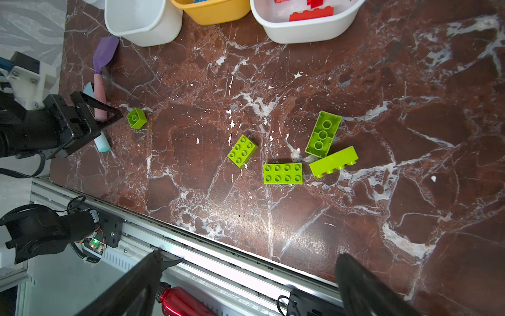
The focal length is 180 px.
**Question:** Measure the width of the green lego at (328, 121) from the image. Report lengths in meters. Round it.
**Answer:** About 0.03 meters.

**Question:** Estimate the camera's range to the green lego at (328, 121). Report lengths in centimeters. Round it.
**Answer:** About 27 centimeters.

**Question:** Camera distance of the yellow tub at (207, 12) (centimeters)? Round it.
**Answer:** Roughly 32 centimeters.

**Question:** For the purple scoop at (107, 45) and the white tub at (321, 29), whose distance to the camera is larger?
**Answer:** The purple scoop is further.

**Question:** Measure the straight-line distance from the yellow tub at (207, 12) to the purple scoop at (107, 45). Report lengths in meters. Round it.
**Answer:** Close to 0.31 meters.

